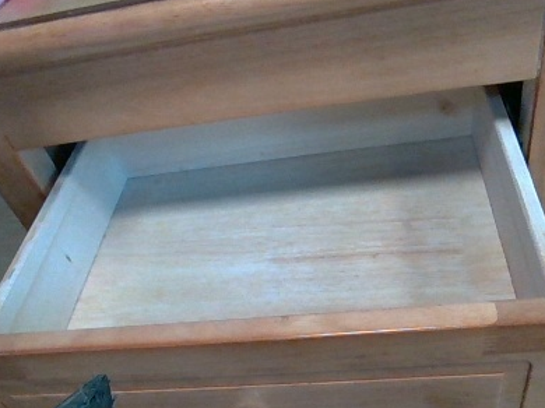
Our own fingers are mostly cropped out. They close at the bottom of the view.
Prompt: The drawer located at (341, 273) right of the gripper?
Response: Yep

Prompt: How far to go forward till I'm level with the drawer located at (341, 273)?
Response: 11.2 inches

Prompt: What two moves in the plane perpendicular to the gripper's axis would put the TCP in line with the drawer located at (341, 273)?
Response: 1.3 inches to the right, then 5.7 inches down

